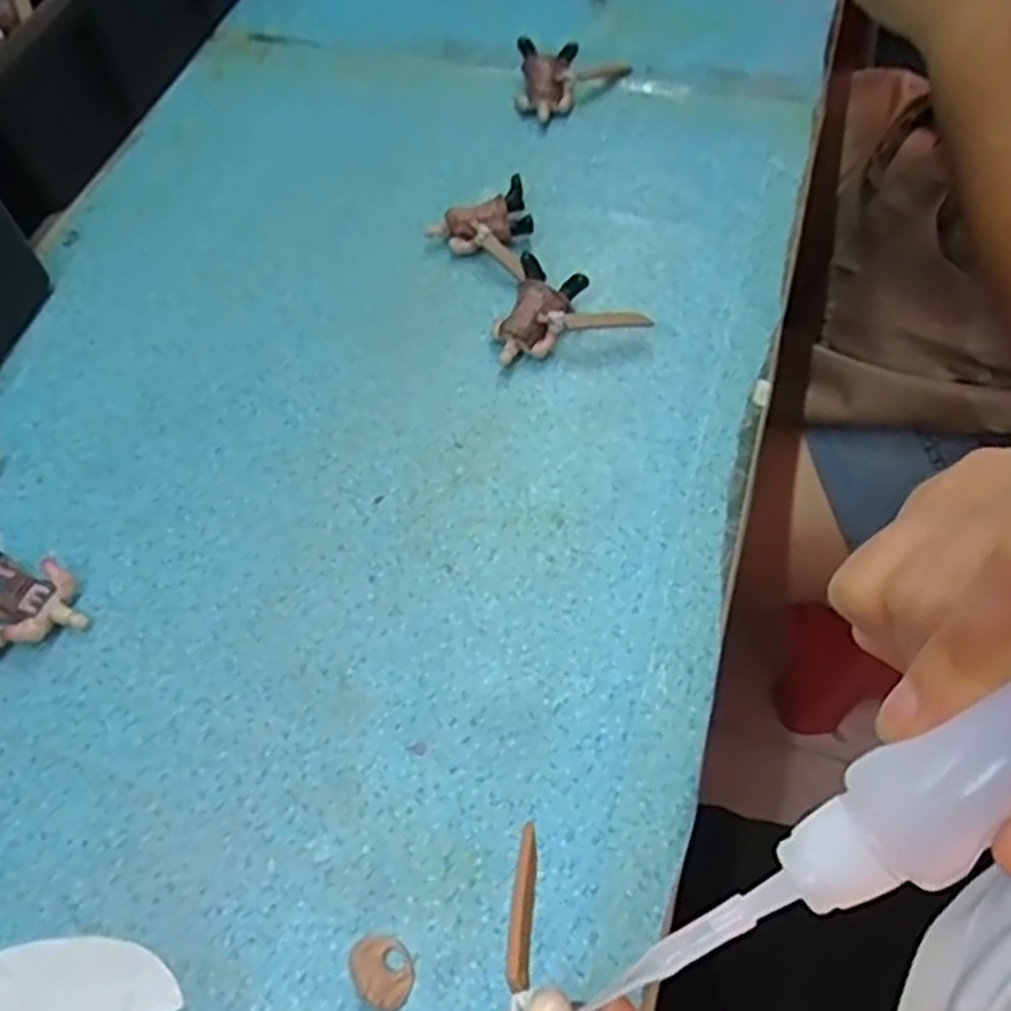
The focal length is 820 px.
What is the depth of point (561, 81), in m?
0.509
